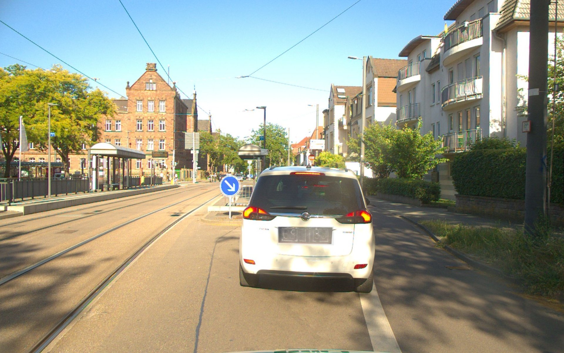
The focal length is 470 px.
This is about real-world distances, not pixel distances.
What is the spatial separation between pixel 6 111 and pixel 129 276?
173 feet

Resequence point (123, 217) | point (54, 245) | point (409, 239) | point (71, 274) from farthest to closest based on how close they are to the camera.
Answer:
point (123, 217), point (409, 239), point (54, 245), point (71, 274)

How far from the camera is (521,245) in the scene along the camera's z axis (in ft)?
26.3

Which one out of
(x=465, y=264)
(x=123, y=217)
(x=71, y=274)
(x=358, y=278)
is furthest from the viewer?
(x=123, y=217)

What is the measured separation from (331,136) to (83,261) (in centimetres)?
6311

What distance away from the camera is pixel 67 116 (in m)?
57.0

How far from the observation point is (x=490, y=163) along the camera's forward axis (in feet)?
53.9

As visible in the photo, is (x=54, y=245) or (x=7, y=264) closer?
(x=7, y=264)

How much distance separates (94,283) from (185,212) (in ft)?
40.1

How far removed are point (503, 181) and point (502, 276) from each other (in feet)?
28.9

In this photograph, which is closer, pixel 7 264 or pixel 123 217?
pixel 7 264

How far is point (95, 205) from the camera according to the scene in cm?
2297

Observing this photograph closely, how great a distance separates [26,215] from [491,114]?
2211cm

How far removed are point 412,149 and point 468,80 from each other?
16.6 ft

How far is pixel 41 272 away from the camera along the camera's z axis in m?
7.54

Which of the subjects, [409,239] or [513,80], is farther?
[513,80]

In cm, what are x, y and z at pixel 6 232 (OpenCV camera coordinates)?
(-738, 149, 1248)

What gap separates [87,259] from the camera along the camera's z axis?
8.54m

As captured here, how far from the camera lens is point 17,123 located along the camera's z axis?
5091cm

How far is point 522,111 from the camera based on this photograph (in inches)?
750

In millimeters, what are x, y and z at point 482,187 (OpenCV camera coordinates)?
(7089, 472, 17140)

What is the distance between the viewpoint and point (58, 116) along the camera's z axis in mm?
50706

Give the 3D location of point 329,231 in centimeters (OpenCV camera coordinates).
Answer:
(53, 69, 587)
